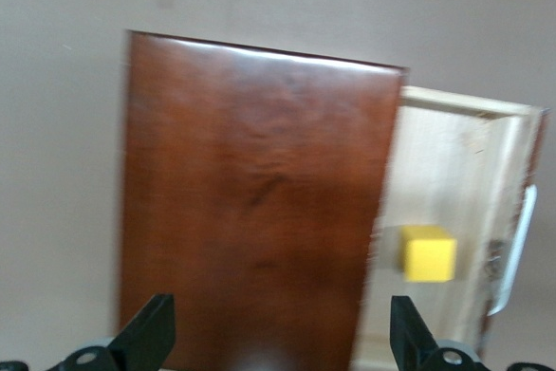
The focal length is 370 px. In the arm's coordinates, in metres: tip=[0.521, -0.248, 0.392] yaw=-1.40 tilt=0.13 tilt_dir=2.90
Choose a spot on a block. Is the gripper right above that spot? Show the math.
Block: pixel (428, 247)
Spot straight below the gripper: (304, 191)
Offset right in the picture ≈ 0.131 m
Offset up in the picture ≈ -0.075 m
Picture right, in the arm's axes = (cos(yaw), sin(yaw)) = (cos(-1.40), sin(-1.40)) = (0.170, -0.985)
Picture up, in the arm's axes = (-sin(yaw), cos(yaw)) = (0.985, 0.170)
Move = offset right × picture right + offset up × picture up = 0.131 × (0.170, -0.985) + (-0.075) × (0.985, 0.170) = (-0.052, -0.142) m
Target = tip + move = (0.521, -0.248) + (-0.052, -0.142) = (0.469, -0.390) m
Length of the move = √((-0.052)² + (-0.142)²) = 0.151 m
Lined up (within 0.02 m)? 0.151 ≥ 0.02, so no
